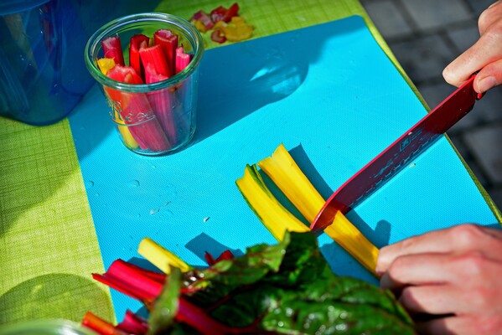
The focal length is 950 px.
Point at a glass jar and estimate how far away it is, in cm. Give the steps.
Pixel: (150, 101)
Endpoints: (137, 14), (162, 153)
Size in pixels = sqrt((162 - 137)^2 + (153 - 14)^2) = 141 px
Real size ≈ 9.9 cm
Distance = focal length * real size / size in pixels = 950 * 9.9 / 141 = 66.7 cm
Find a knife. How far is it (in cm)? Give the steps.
Pixel: (399, 155)
Endpoints: (312, 229), (474, 76)
Size in pixels = sqrt((474 - 312)^2 + (229 - 76)^2) = 223 px
Real size ≈ 15.5 cm
Distance = focal length * real size / size in pixels = 950 * 15.5 / 223 = 66.0 cm
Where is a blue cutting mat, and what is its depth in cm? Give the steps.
Pixel: (247, 127)
Endpoints: (86, 181), (445, 141)
Size in pixels = sqrt((445 - 86)^2 + (181 - 141)^2) = 361 px
Real size ≈ 26.3 cm
Distance = focal length * real size / size in pixels = 950 * 26.3 / 361 = 69.2 cm
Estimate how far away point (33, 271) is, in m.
0.63
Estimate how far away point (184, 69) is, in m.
0.65
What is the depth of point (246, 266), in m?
0.56
